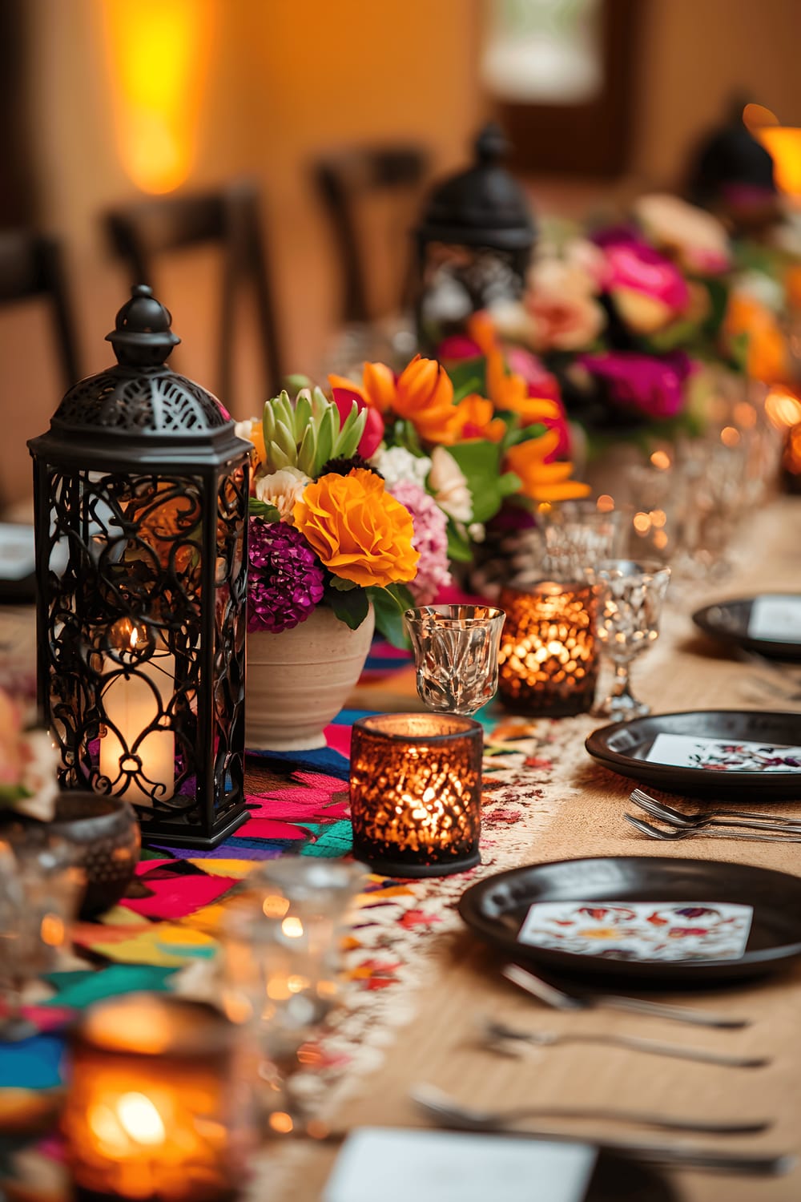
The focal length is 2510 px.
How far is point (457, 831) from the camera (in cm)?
147.8
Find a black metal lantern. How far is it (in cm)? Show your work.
Pixel: (143, 588)
Opposite edges: (134, 290), (167, 843)
Size in pixels = √((167 − 134)² + (843 − 290)²) = 554 px
Real size ≈ 33.2 cm
Depth = focal length × real size ÷ size in pixels = 2510 × 33.2 ÷ 554 = 150.4 cm
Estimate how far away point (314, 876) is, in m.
1.261
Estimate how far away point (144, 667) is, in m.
1.528
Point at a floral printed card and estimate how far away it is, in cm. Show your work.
Pixel: (640, 928)
Opposite edges: (520, 928), (748, 930)
Size in pixels = √((748 − 520)² + (930 − 928)²) = 228 px
Real size ≈ 12.6 cm
Depth = focal length × real size ÷ size in pixels = 2510 × 12.6 ÷ 228 = 138.7 cm
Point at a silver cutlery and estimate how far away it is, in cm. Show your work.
Pixel: (604, 1038)
Opposite edges: (479, 1026), (767, 1060)
Size in pixels = √((767 − 479)² + (1060 − 1026)²) = 290 px
Real size ≈ 14.7 cm
Depth = focal length × real size ÷ size in pixels = 2510 × 14.7 ÷ 290 = 127.2 cm
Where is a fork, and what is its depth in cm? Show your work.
Pixel: (548, 1111)
Opposite edges: (414, 1100), (767, 1129)
Size in pixels = √((767 − 414)² + (1129 − 1100)²) = 354 px
Real size ≈ 16.8 cm
Depth = focal length × real size ÷ size in pixels = 2510 × 16.8 ÷ 354 = 119.1 cm
